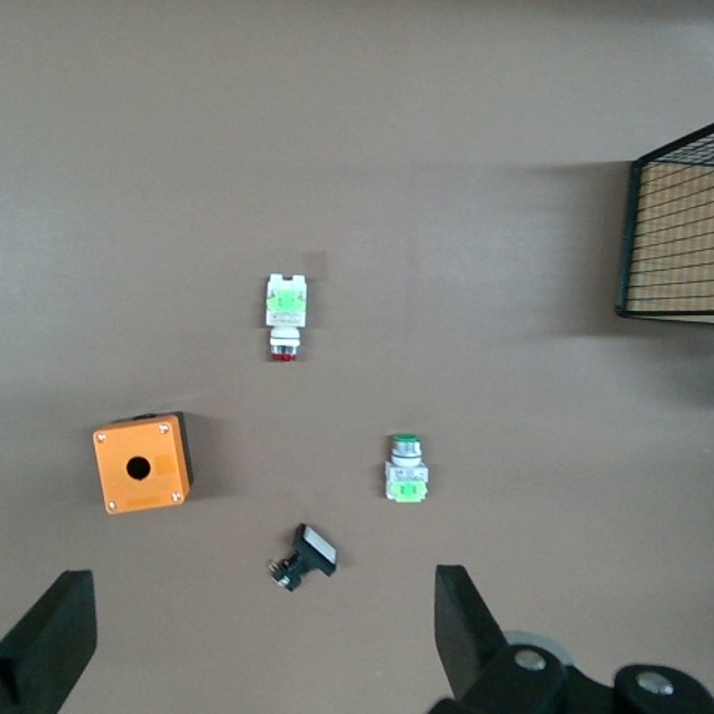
the green-capped switch near <405, 469> left or right of hand	Right.
finger-to-red button near <287, 313> gap	400 millimeters.
gripper advance to level with the green-capped switch near <405, 469>	395 millimeters.
